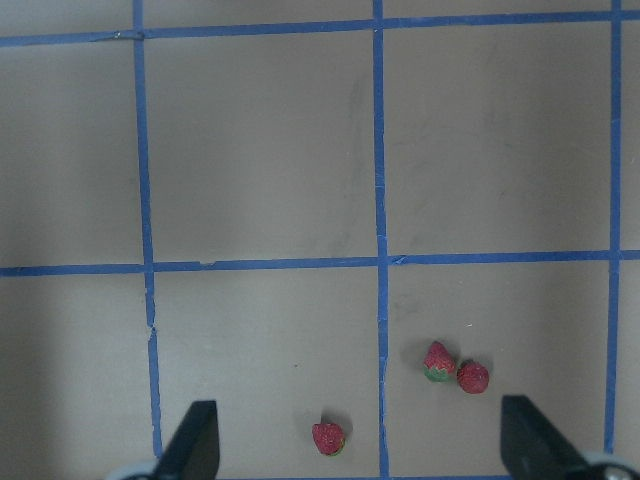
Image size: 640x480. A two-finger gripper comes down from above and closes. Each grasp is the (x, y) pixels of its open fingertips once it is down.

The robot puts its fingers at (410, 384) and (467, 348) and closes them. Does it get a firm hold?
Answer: Yes

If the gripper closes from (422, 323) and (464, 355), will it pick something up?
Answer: No

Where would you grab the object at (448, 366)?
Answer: [[420, 380], [451, 341]]

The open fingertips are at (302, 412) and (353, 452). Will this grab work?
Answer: Yes

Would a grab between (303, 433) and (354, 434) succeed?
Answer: Yes

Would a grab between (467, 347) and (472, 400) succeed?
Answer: Yes

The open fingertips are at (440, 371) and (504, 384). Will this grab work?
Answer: No

